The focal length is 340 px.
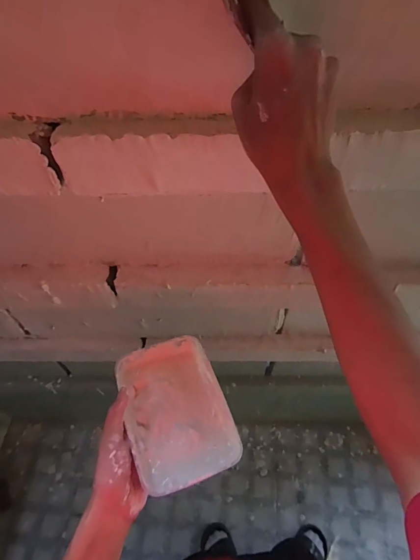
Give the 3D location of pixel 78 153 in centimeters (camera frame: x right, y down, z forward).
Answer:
(-14.7, -14.1, 38.3)

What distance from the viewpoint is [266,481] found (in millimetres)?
1319

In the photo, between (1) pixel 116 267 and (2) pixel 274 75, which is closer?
(2) pixel 274 75

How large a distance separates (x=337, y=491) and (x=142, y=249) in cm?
127.7

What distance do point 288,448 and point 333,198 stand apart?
1.424 m

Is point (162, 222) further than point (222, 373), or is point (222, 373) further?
point (222, 373)

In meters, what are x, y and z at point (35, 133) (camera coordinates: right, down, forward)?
(-0.198, -0.167, 0.389)

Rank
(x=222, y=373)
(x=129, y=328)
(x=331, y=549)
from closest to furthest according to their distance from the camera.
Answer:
(x=129, y=328) → (x=222, y=373) → (x=331, y=549)

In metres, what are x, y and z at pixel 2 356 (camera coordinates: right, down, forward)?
(-0.541, 0.200, 0.893)

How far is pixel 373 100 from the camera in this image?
0.374 m

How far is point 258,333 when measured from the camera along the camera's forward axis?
0.818m

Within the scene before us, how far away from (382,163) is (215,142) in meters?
0.193

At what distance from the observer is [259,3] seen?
0.245 metres

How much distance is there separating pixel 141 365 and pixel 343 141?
1.191ft

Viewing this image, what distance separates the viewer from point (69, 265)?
2.070 feet

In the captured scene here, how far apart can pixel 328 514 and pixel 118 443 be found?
1.296m

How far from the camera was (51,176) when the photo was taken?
1.361 feet

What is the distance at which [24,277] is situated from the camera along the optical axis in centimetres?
63.4

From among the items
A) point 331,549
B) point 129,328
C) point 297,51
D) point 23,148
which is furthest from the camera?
point 331,549

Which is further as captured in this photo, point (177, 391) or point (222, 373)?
point (222, 373)

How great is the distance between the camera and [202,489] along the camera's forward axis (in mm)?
1326

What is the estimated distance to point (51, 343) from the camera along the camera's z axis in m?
0.856

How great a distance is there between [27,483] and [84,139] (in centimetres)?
148.7
